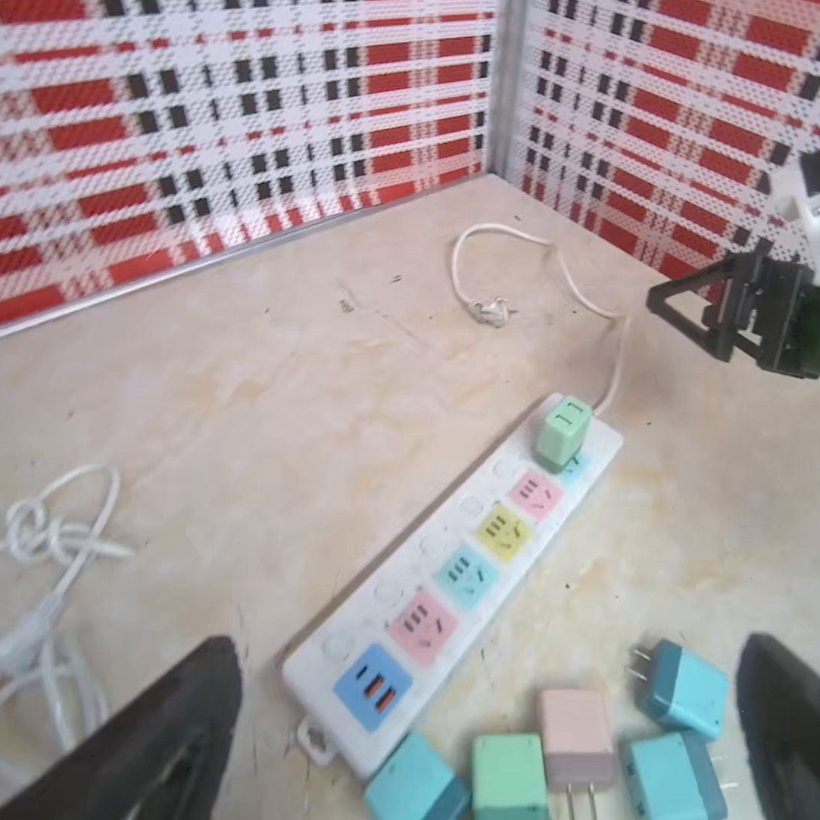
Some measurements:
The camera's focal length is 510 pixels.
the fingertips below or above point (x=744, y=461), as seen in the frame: below
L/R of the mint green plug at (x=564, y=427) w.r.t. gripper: right
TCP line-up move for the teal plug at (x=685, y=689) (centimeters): 12.6 to the right and 22.0 down
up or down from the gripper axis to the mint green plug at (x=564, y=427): down
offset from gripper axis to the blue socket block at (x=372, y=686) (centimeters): 6.5 to the left and 19.8 down
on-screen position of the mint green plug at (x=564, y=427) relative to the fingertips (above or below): above
